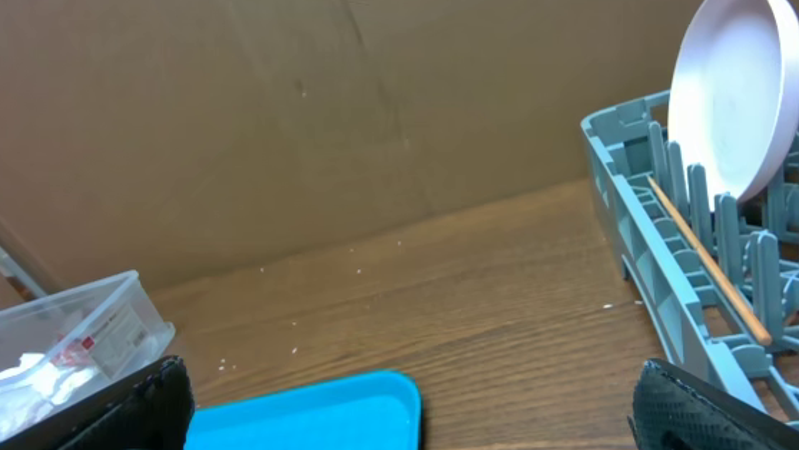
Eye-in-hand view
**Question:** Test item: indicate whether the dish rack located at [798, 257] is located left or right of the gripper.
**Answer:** right

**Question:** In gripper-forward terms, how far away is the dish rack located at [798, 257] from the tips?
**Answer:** 24.2 centimetres

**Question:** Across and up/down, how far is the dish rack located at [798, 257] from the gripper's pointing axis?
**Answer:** right by 30.0 centimetres, down by 11.0 centimetres

